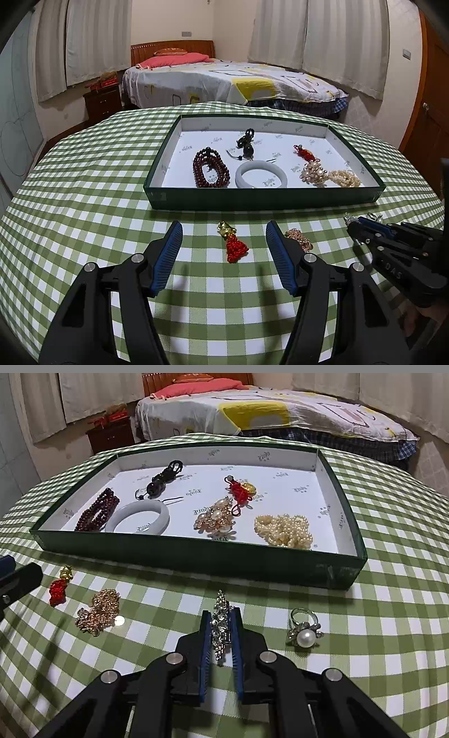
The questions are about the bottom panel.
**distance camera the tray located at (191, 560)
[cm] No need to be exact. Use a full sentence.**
Seen from the camera, the tray located at (191, 560) lies at a depth of 15 cm.

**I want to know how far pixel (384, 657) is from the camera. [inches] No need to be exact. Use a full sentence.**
Pixel (384, 657) lies at roughly 4 in from the camera.

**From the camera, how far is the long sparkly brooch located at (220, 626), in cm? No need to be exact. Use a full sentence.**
Along the camera's viewing axis, the long sparkly brooch located at (220, 626) is 12 cm out.

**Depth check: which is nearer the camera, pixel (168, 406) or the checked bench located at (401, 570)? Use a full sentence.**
Of the checked bench located at (401, 570) and pixel (168, 406), the one nearer the lens is the checked bench located at (401, 570).

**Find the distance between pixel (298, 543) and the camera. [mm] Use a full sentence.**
The z-distance from the camera to pixel (298, 543) is 152 mm.

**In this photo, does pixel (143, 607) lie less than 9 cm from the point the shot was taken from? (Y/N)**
N

